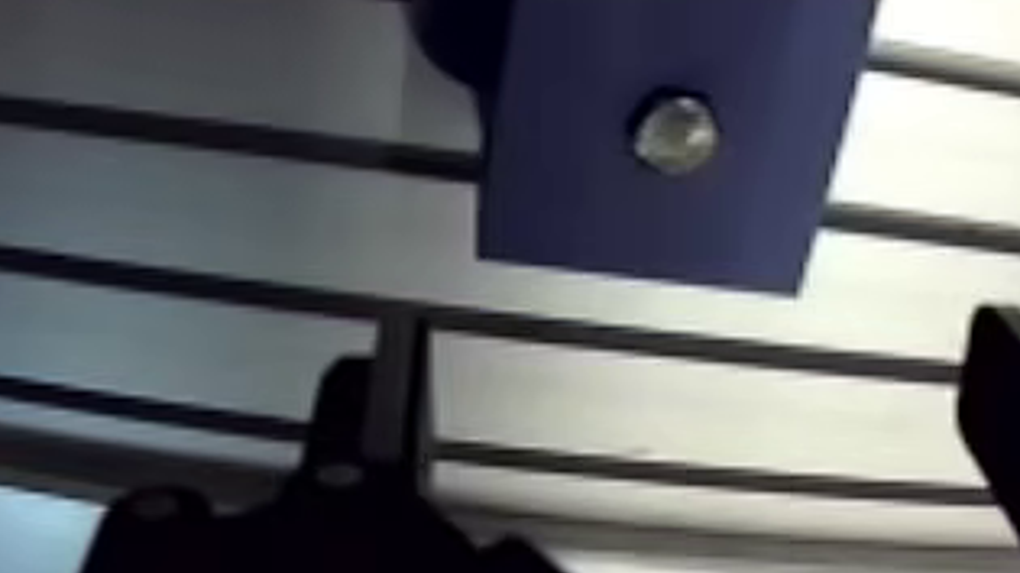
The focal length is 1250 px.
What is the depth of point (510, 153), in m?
0.261
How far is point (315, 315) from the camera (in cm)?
36.7
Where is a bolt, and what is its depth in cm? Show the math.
Position in the image: (678, 131)
Endpoints: (633, 134), (717, 134)
Size in the image = 717 - 633 = 84 px
Actual size ≈ 1.8 cm
Distance from the camera = focal length * actual size / size in the image = 1250 * 1.8 / 84 = 26.8 cm
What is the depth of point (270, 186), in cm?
34.5
